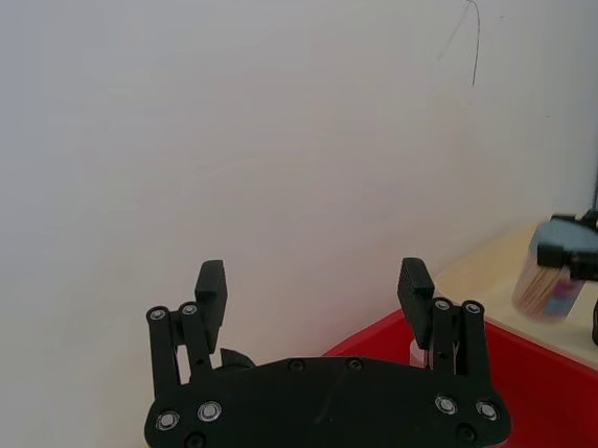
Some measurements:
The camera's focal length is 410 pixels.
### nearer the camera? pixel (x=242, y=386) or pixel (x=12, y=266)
pixel (x=242, y=386)

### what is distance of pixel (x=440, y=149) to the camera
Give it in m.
0.557

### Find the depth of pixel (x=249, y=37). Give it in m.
0.372

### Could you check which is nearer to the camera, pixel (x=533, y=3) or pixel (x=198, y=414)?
pixel (x=198, y=414)

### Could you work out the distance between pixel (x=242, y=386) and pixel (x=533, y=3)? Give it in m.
0.685

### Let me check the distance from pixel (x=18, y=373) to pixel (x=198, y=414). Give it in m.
0.304

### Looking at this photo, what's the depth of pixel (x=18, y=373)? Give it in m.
0.327

